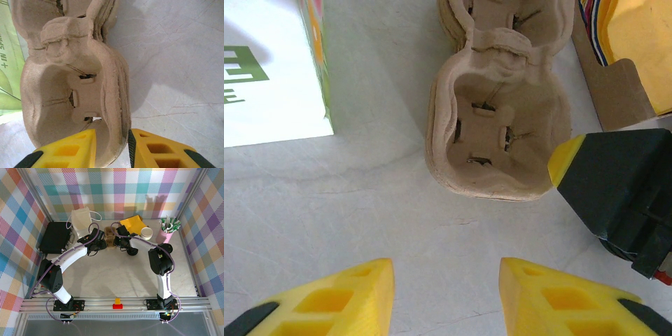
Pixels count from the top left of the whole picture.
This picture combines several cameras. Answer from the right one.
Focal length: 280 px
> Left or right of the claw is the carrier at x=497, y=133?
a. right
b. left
a.
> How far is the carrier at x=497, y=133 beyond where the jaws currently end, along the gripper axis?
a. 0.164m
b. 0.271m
a.
